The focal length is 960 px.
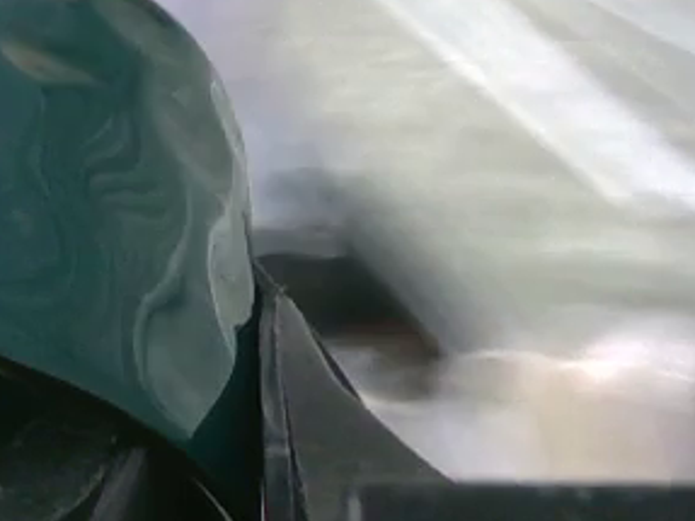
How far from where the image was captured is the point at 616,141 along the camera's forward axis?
0.503 m

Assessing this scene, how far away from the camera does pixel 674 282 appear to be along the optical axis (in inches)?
19.02

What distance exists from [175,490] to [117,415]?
12 mm

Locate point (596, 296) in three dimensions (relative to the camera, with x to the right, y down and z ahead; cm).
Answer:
(13.4, 1.9, 53.4)

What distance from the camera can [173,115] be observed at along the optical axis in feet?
0.425

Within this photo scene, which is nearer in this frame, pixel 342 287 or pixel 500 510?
pixel 500 510

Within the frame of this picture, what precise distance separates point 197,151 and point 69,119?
0.81 inches

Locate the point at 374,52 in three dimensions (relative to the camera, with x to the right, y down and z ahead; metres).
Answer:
(0.019, -0.156, 0.708)

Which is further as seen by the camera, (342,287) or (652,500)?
(342,287)

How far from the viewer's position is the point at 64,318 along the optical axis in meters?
0.096

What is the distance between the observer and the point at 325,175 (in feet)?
2.664

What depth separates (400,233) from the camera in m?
0.718

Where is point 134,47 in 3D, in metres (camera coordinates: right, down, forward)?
(-0.030, -0.030, 0.132)

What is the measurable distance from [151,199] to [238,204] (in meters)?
0.023

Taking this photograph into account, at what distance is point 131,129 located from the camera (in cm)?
12.0

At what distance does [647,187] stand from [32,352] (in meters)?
0.438

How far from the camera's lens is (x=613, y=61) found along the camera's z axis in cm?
49.4

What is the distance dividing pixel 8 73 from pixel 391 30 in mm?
593

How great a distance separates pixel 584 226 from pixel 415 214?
0.180 meters

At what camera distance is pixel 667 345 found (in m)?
0.492
